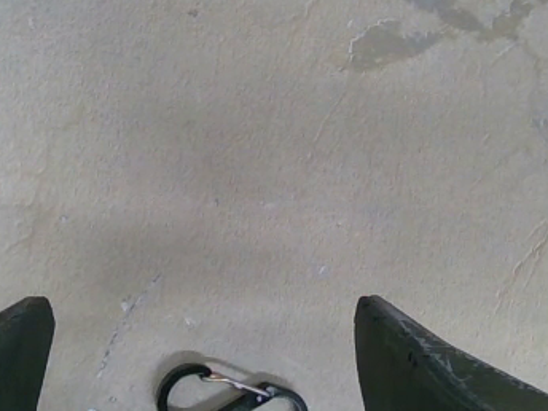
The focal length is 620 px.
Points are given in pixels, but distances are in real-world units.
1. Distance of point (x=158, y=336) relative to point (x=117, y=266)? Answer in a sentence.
Measured in 3D, the distance from point (x=117, y=266) to point (x=158, y=336) is 2.5 cm.
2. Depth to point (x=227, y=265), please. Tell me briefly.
The camera is separated from point (x=227, y=265) by 19.4 cm.
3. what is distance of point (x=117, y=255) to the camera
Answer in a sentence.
Seen from the camera, point (x=117, y=255) lies at a depth of 18.3 cm.
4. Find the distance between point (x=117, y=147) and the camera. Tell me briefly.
Point (x=117, y=147) lies at roughly 18.1 cm from the camera.
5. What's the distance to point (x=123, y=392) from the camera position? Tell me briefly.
Point (x=123, y=392) lies at roughly 18.7 cm from the camera.
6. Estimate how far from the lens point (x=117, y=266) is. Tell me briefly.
Point (x=117, y=266) has a depth from the camera of 18.3 cm.
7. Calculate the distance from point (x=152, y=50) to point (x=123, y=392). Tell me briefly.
The Euclidean distance from point (x=152, y=50) to point (x=123, y=392) measures 10.4 cm.
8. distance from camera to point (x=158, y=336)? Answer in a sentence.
From the viewpoint of this photo, point (x=158, y=336) is 18.9 cm away.
